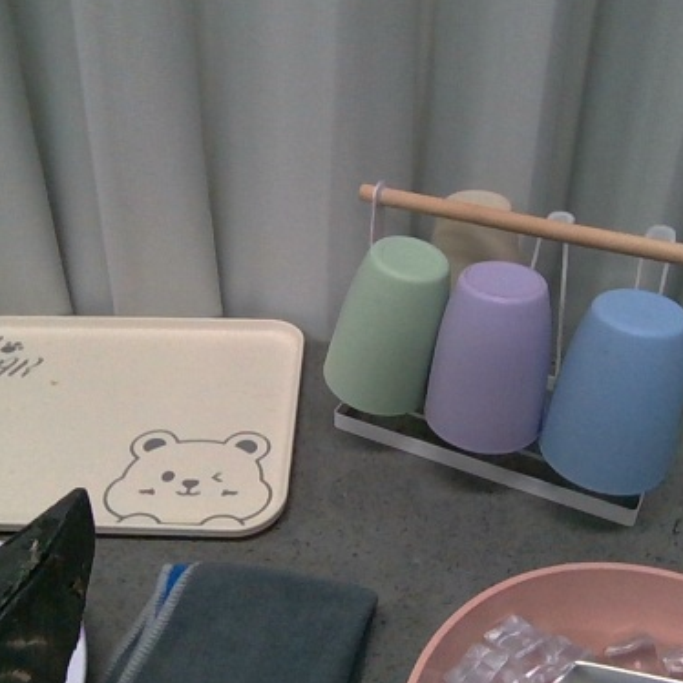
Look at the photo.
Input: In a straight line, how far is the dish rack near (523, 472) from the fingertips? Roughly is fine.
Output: 427 mm
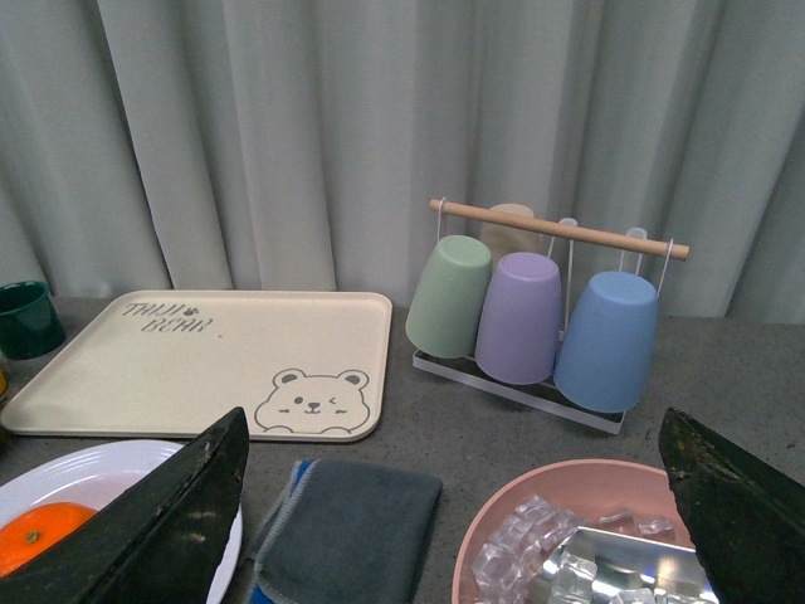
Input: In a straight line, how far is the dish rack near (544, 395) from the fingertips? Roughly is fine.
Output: 423 mm
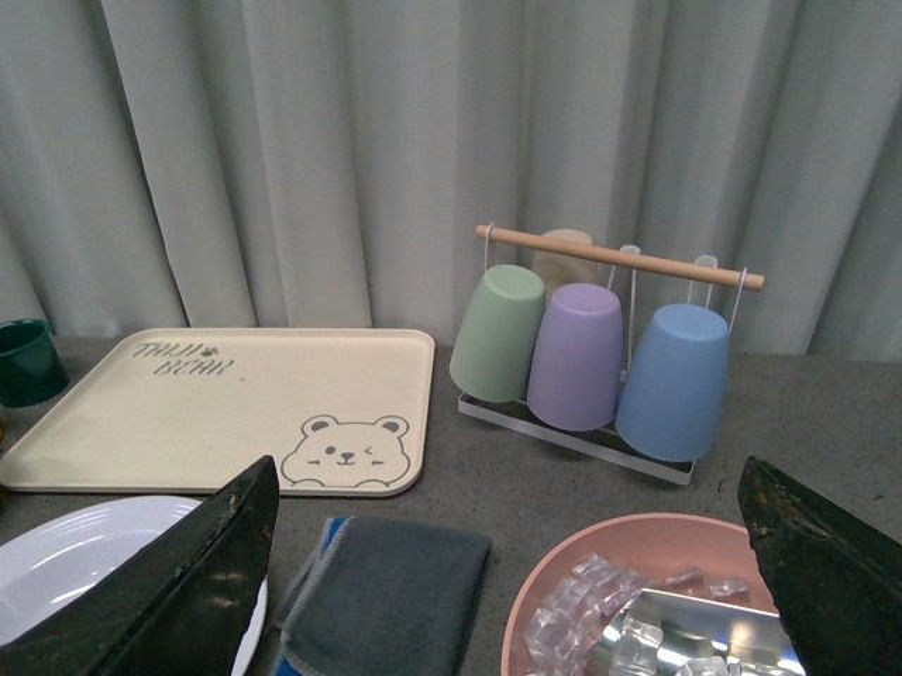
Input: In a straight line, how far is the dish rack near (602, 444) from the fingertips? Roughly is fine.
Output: 424 mm
